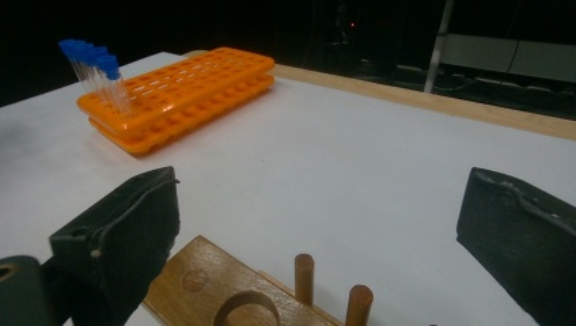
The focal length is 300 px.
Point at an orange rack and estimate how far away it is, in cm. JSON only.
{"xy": [182, 94], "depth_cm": 36.2}
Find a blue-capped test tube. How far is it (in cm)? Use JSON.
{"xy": [113, 80], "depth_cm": 28.6}
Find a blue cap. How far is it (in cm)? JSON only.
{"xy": [106, 63], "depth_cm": 27.5}
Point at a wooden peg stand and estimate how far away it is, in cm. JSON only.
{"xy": [208, 291], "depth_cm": 11.4}
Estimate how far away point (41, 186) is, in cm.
30.6
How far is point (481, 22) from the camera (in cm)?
155.4
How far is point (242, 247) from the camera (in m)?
0.23
